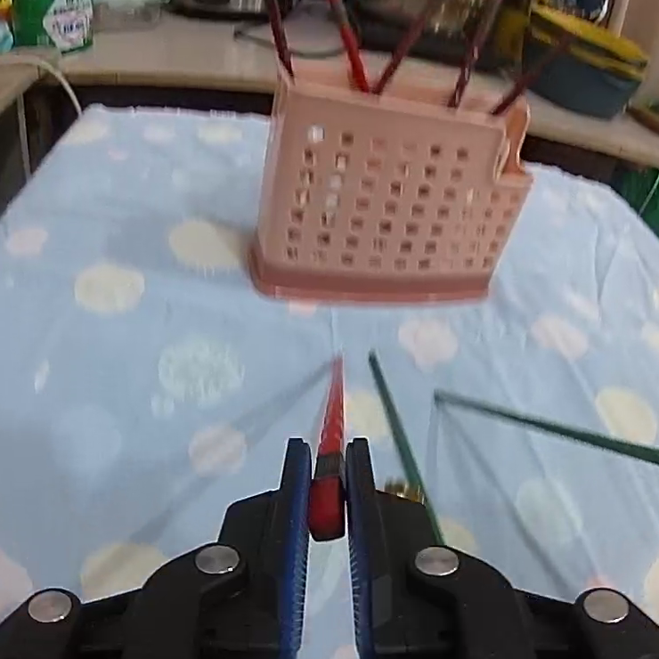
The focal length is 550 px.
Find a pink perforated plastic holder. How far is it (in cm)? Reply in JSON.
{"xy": [393, 197], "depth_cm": 33.5}
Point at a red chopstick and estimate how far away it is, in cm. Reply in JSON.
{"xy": [362, 80], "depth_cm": 33.6}
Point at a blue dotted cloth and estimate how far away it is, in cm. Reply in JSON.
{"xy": [105, 386], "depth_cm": 29.0}
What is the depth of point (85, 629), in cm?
6.1
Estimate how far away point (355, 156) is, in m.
0.31
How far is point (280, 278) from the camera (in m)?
0.37
